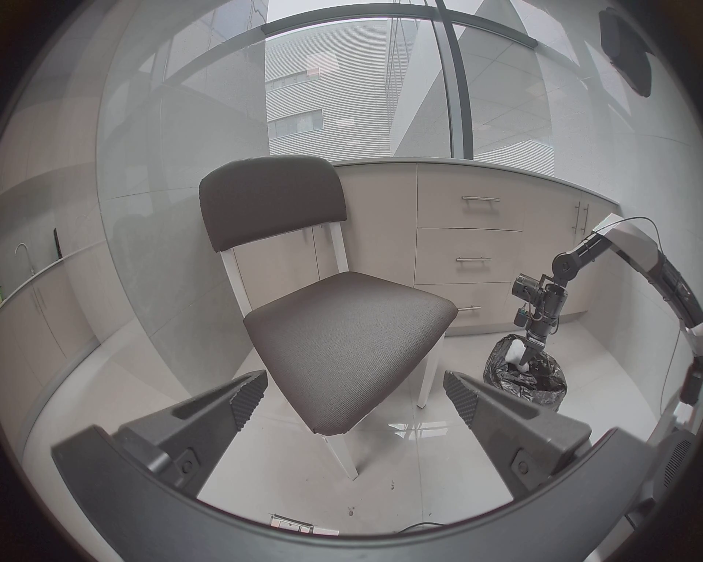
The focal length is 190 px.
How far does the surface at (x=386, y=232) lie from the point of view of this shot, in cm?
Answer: 65.5
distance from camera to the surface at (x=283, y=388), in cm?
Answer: 24.6
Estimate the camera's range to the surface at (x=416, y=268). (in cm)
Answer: 70.1
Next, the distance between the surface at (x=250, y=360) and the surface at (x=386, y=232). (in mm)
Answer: 873
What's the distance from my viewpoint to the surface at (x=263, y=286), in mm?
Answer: 800
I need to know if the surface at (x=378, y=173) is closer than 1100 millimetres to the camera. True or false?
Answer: true
